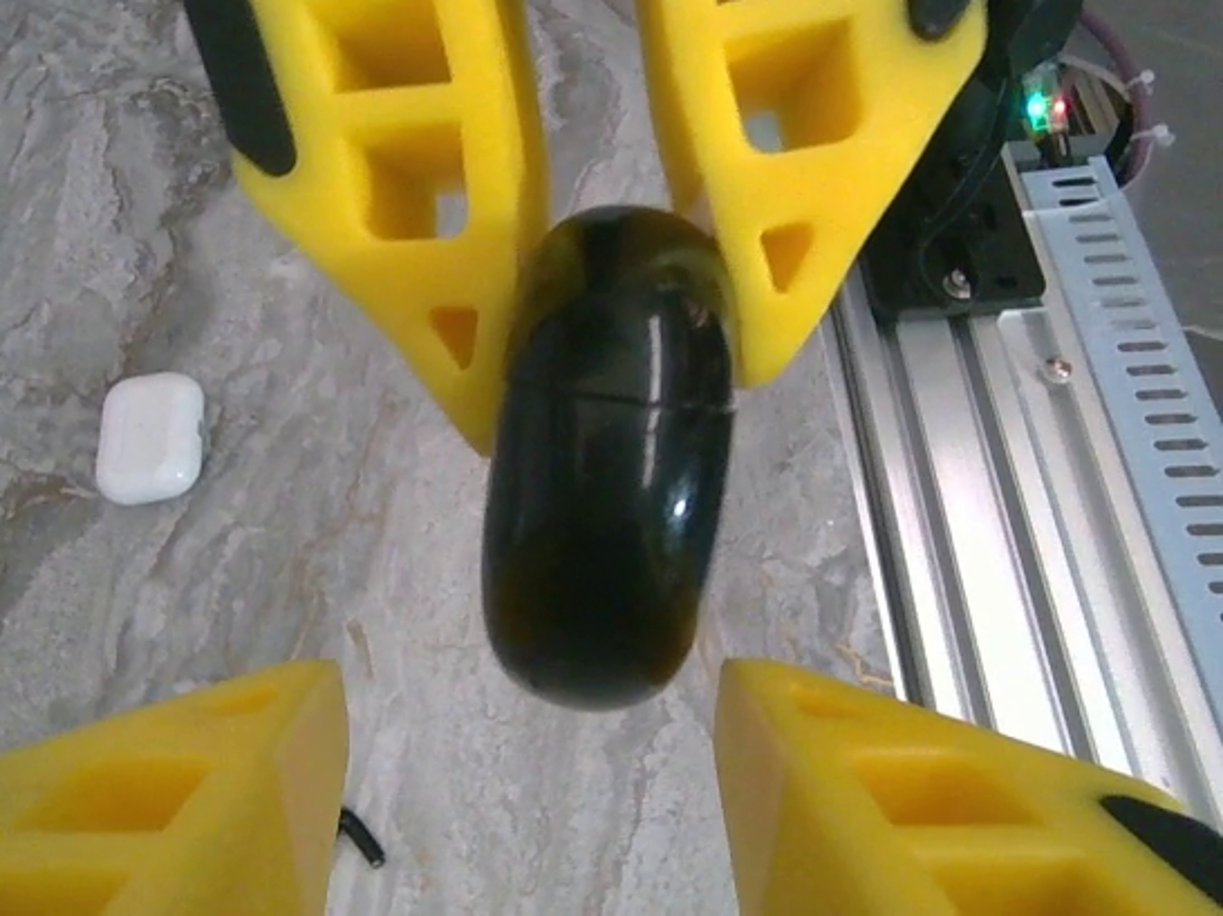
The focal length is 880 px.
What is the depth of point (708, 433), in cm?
6.9
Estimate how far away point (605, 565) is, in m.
0.067
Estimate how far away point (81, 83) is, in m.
0.523
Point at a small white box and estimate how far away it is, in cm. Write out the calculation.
Location: (151, 440)
Opposite edges: (150, 377), (150, 502)
Span in the image = 502 − 377 = 125 px
Real span ≈ 5.6 cm
Depth = focal length × real span ÷ span in the image = 880 × 5.6 ÷ 125 = 39.4 cm
